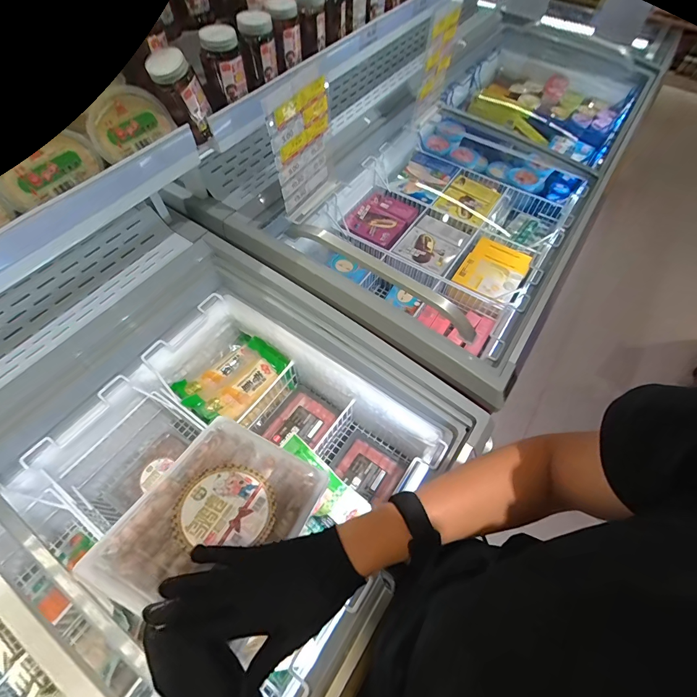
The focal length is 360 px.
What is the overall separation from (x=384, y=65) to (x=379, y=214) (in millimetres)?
591

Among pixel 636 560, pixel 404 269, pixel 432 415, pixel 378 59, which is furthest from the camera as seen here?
pixel 378 59

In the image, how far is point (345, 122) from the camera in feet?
3.862

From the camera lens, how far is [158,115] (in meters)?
0.634

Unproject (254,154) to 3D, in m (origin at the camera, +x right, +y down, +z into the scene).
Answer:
(-0.263, -0.543, 1.010)

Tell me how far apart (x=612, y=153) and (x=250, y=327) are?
130.4 cm

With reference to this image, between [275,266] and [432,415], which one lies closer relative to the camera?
[432,415]

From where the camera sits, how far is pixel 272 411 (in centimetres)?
101.4

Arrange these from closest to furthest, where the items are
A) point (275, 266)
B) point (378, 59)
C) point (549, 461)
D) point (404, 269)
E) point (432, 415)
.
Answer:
point (549, 461), point (432, 415), point (275, 266), point (404, 269), point (378, 59)

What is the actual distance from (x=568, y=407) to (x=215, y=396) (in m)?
1.793

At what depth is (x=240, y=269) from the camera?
0.857m

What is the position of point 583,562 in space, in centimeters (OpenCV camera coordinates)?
(17.0, 15.5, 26.0)

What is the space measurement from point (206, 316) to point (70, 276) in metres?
0.283

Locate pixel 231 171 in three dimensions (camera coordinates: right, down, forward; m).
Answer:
(-0.315, -0.476, 0.969)

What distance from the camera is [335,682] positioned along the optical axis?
52.3 centimetres

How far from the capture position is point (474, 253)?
115.6 cm

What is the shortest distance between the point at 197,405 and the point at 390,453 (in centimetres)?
49.9

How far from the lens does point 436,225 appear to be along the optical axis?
1.228m

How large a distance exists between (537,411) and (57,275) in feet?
6.904

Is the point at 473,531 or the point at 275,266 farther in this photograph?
the point at 275,266

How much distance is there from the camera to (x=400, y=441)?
943 mm

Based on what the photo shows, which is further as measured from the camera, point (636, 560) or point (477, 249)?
point (477, 249)

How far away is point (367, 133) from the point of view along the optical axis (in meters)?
1.354
